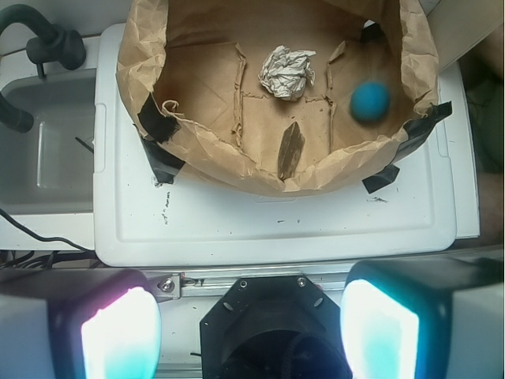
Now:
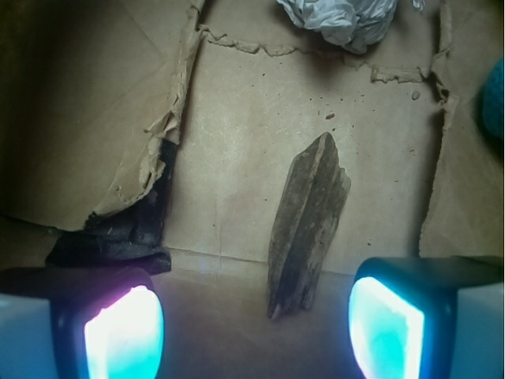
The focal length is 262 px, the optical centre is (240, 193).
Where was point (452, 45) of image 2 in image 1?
[332, 84]
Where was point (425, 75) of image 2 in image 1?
[324, 97]
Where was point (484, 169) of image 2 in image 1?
[350, 126]
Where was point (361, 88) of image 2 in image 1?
[302, 105]
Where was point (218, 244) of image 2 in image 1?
[261, 168]
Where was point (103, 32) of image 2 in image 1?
[200, 96]
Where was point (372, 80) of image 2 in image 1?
[306, 102]
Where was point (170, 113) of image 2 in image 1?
[239, 123]
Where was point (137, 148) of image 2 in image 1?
[225, 139]
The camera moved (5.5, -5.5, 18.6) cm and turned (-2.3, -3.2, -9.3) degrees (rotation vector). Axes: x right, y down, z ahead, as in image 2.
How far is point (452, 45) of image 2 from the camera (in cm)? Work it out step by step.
Same point in image 1: (332, 84)
Lens distortion: too large to triangulate
Estimated depth ≈ 10.1 cm
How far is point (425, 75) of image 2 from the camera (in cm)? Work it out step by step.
Same point in image 1: (324, 97)
Lens distortion: too large to triangulate
Estimated depth ≈ 10.4 cm
